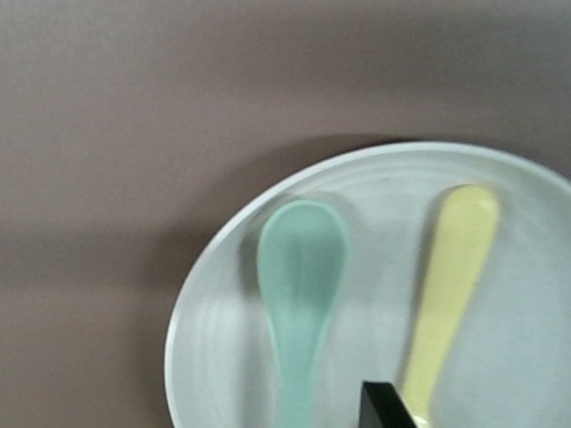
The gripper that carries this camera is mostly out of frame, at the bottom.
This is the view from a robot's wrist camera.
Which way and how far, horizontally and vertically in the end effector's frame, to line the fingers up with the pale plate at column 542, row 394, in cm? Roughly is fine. Right by 16 cm, down by 5 cm.
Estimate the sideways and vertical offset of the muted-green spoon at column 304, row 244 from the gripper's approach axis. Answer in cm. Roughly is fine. Right by 5 cm, up by 3 cm.
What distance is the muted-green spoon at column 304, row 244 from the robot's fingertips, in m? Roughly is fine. 0.11 m.
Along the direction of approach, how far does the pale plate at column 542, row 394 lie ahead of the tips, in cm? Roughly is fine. 12 cm.
